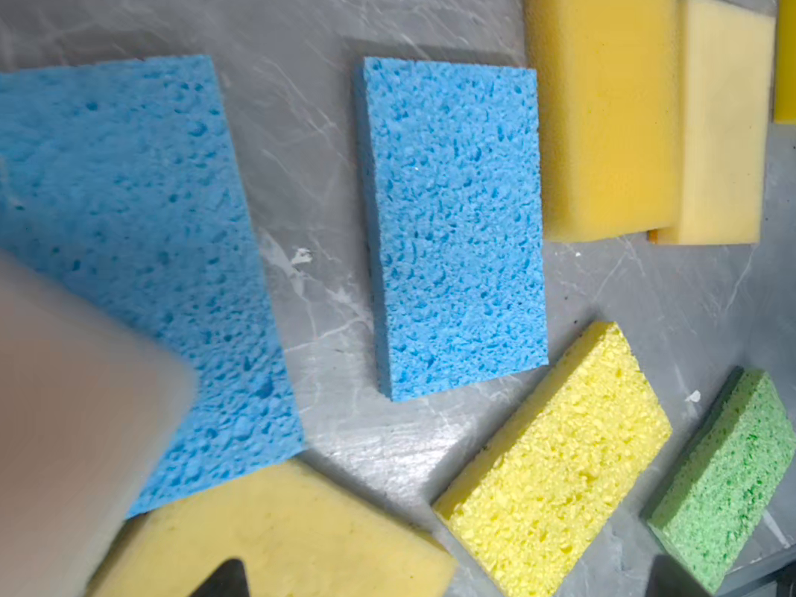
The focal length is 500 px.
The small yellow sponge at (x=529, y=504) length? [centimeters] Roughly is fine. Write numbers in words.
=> twelve centimetres
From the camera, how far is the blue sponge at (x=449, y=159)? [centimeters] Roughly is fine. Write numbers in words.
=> twenty centimetres
